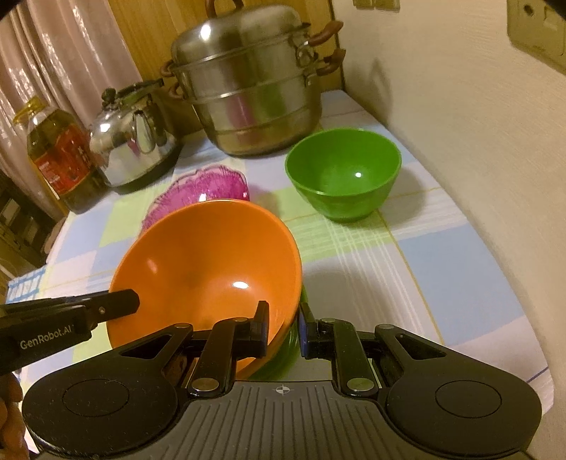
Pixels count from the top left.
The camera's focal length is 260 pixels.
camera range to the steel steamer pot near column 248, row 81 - 37.2 cm.
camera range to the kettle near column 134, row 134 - 45.1 cm.
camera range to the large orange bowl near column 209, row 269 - 21.5 cm.
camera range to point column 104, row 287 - 39.1 cm.
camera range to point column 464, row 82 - 21.7 cm.
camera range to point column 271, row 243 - 18.0 cm.
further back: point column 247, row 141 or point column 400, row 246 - Point column 247, row 141.
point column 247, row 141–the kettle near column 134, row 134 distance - 24.0 cm.
